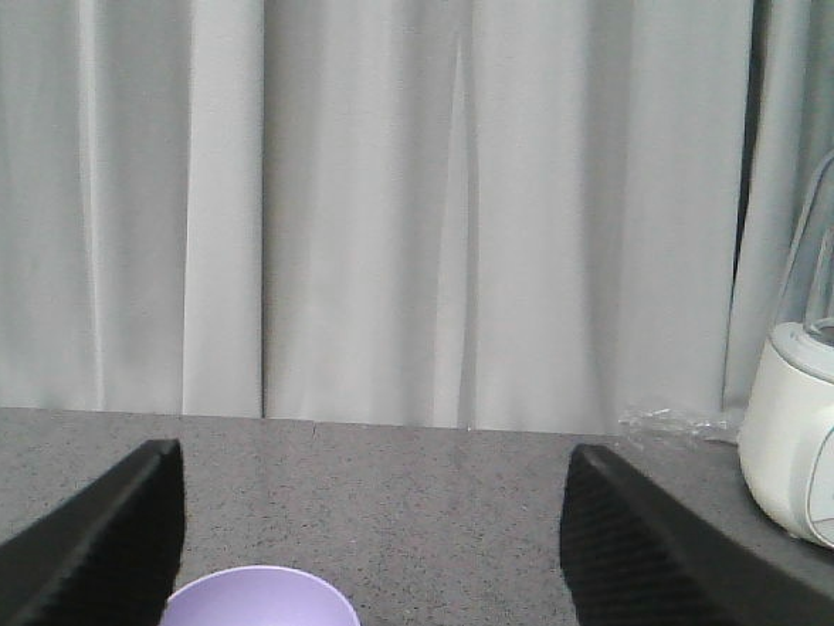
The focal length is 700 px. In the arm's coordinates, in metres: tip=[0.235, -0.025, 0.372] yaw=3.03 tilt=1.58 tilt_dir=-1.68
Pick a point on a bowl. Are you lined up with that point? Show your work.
Bowl: at (253, 623)
Going straight down, the gripper lands: below the image
Gap right in the image ≈ -0.073 m
Gap up in the image ≈ 0.278 m
Image right, in the arm's axes = (cos(yaw), sin(yaw)) = (cos(3.03), sin(3.03)) = (-0.994, 0.111)
Image up, in the arm's axes = (-sin(yaw), cos(yaw)) = (-0.111, -0.994)
Move = gap right × image right + gap up × image up = -0.073 × (-0.994, 0.111) + 0.278 × (-0.111, -0.994) = (0.042, -0.284) m
Goal = tip + move = (0.235, -0.025) + (0.042, -0.284) = (0.277, -0.309) m
Distance to move = √(0.042² + (-0.284)²) = 0.287 m
Lined up (within 0.02 m)? 0.287 ≥ 0.02, so no
